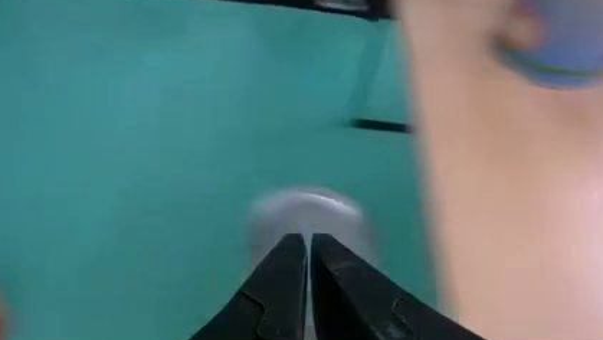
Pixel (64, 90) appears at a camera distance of 0.442 m.
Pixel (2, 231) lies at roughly 0.337 m from the camera.
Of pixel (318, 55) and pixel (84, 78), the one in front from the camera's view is pixel (84, 78).
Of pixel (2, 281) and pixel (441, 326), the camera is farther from pixel (2, 281).
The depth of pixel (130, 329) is 0.304 m.
